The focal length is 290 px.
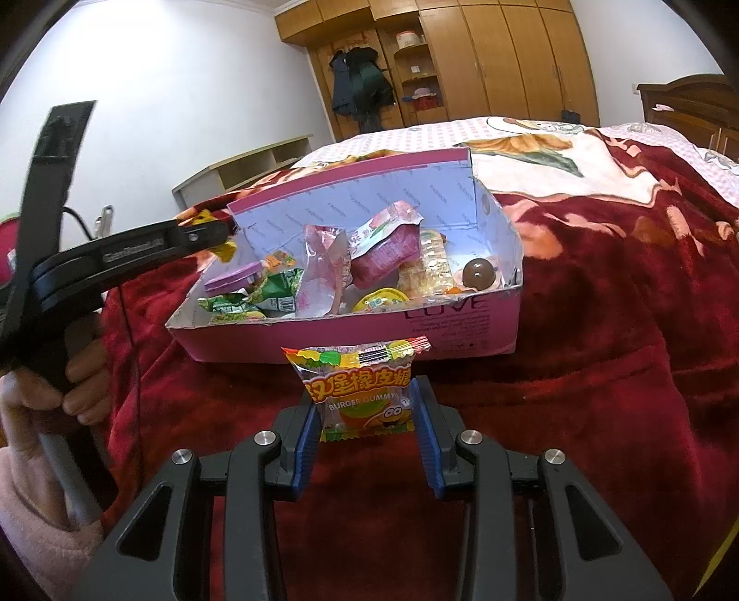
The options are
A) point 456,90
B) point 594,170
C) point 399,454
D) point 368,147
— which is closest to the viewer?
point 399,454

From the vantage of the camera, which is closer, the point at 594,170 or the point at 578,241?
the point at 578,241

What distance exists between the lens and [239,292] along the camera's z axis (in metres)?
0.23

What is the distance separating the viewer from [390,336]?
15.5cm

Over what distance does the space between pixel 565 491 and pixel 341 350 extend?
0.282ft

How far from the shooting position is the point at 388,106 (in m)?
2.65

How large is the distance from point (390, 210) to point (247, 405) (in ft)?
0.61

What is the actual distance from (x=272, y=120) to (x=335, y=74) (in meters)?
1.23

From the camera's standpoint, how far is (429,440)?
0.08m

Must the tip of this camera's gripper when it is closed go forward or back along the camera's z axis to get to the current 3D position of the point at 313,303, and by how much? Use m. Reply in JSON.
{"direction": "forward", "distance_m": 0.038}

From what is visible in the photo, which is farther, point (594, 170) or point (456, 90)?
point (456, 90)

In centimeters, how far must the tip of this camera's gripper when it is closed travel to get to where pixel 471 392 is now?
6.4

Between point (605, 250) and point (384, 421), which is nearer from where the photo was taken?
point (384, 421)

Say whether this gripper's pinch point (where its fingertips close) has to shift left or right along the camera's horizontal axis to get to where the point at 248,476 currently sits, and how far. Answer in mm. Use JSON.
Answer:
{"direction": "left", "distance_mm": 32}

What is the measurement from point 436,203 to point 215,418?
0.901 ft

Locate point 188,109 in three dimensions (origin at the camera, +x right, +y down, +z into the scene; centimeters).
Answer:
(-120.4, -132.6, 122.2)

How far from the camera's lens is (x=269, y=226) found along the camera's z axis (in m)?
0.31

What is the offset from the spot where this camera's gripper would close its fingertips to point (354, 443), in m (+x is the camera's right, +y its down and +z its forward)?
(-0.011, 0.040, 0.021)

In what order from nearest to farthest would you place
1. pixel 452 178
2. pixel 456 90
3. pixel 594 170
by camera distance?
pixel 452 178 → pixel 594 170 → pixel 456 90

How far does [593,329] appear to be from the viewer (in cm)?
14.0

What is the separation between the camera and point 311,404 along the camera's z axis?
96 mm

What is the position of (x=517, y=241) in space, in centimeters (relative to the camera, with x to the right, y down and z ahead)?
(9.4, -4.4, 16.2)

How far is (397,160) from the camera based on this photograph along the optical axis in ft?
0.77

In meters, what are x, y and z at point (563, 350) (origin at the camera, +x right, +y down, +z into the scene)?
(0.119, 0.024, 0.145)

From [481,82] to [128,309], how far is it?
295.1 cm

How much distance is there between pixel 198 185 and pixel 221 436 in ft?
5.14

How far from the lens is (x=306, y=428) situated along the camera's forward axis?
0.08 metres
